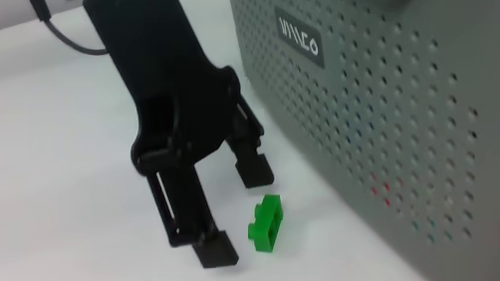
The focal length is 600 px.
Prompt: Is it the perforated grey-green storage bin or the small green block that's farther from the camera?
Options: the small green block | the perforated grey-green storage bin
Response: the small green block

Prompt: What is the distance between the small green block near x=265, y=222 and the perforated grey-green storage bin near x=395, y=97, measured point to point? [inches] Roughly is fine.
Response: 5 inches

